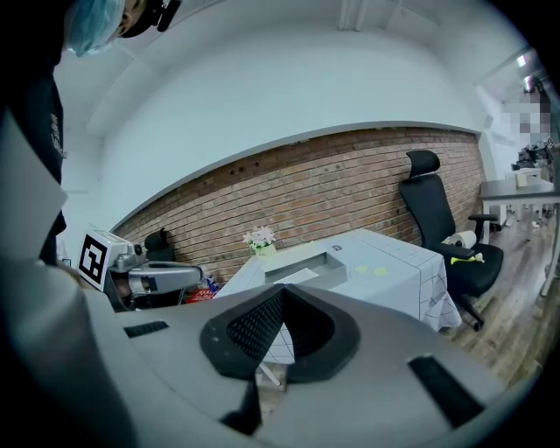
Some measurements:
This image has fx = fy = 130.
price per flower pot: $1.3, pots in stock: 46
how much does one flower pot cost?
$1.3
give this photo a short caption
gripper view of a covered table by a brick wall
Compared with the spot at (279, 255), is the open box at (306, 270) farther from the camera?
No
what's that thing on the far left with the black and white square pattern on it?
it's a white box-like block with a square marker printed on it.
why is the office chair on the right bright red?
it isn't red, the office chair on the right is black.
